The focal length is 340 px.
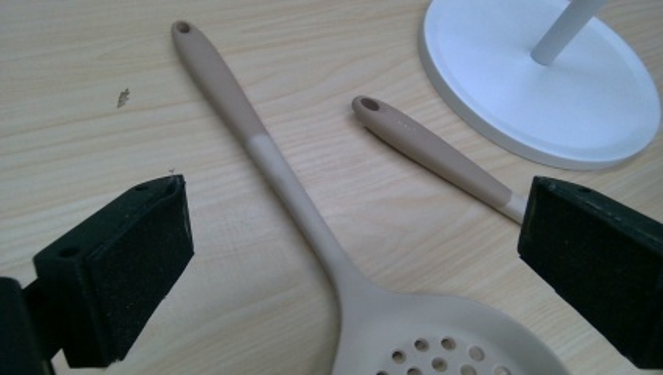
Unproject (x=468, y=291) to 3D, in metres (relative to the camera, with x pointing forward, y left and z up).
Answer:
(0.194, -0.079, -0.059)

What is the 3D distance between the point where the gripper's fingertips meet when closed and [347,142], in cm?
12.1

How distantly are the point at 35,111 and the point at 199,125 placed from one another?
0.095 metres

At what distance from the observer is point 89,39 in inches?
9.18

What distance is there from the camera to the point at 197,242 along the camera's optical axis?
0.598ft

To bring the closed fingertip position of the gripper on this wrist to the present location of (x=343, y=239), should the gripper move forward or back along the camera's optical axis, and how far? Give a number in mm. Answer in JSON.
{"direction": "forward", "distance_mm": 85}

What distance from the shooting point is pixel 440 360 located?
0.162 m

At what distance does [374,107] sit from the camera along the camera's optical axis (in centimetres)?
23.0

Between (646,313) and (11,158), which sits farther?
(11,158)

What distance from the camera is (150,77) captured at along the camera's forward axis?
8.94 inches

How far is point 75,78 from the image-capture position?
0.217 m

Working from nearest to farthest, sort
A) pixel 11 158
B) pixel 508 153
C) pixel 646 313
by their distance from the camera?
1. pixel 646 313
2. pixel 11 158
3. pixel 508 153

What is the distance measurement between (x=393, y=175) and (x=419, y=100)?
0.238ft

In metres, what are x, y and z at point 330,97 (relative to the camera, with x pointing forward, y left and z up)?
(0.244, 0.000, 0.065)

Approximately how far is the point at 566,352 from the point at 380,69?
22.0 cm

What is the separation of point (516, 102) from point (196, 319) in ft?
0.860

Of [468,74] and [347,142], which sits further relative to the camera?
[468,74]

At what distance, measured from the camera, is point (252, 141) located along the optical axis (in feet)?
0.651

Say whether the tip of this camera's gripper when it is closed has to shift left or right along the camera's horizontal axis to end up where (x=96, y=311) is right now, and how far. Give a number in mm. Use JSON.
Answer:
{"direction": "left", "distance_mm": 51}

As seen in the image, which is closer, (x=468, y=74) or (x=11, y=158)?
(x=11, y=158)

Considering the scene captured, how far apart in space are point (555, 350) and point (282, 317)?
0.498 feet

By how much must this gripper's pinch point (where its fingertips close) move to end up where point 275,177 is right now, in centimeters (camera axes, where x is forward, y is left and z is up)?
(7.9, 4.1, 0.8)

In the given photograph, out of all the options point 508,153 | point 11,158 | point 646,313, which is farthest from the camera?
point 508,153

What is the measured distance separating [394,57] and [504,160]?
117 mm

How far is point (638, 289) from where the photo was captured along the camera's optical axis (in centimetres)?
6.5

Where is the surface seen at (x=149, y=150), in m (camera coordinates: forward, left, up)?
(0.203, 0.109, 0.022)

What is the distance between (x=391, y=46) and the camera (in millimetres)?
280
